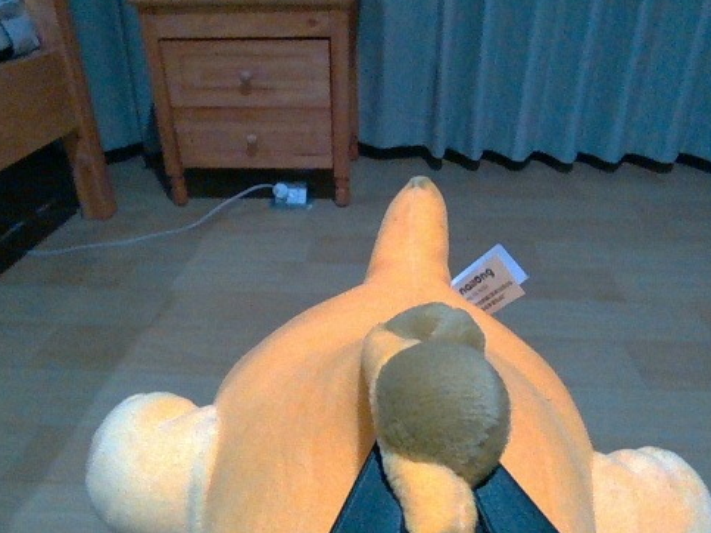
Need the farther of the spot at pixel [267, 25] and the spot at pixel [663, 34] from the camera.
The spot at pixel [663, 34].
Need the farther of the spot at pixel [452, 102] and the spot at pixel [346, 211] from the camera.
The spot at pixel [452, 102].
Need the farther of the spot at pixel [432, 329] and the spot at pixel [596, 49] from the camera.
The spot at pixel [596, 49].
